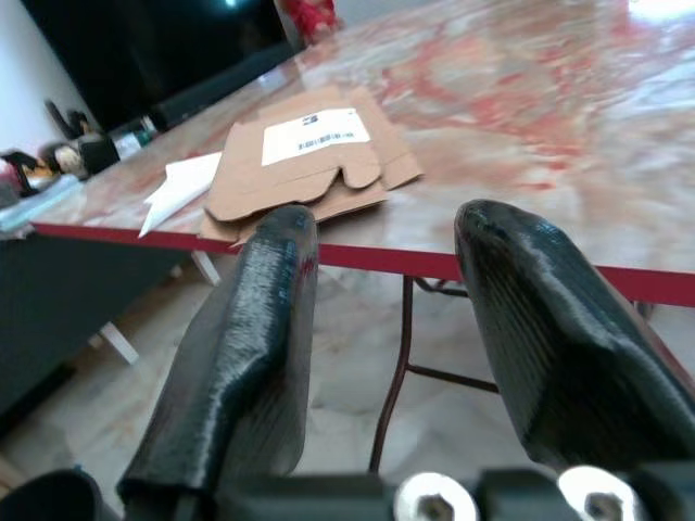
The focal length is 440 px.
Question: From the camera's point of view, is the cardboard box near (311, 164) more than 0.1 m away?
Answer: Yes

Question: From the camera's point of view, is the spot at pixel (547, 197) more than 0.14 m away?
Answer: Yes

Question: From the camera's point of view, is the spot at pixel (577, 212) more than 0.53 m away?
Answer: No

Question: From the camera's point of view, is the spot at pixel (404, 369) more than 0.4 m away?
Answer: Yes

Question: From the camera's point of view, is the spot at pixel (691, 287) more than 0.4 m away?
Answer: No

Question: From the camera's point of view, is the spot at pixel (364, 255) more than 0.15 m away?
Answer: Yes

